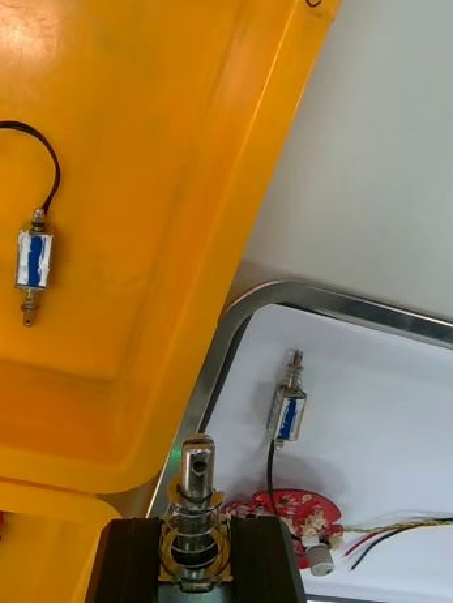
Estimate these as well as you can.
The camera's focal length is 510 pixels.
Q: How far back from the lens is the spot at [165, 260]? In centimeters, please.
A: 25.5
Q: Compute the depth of the spot at [248, 473] in camera coordinates. In centimeters, please.
A: 32.8
Q: What is the depth value of the spot at [255, 276]? In centimeters, please.
A: 28.3
Q: the spot at [329, 107] vs the spot at [227, 238], which is further away
A: spot at [329, 107]
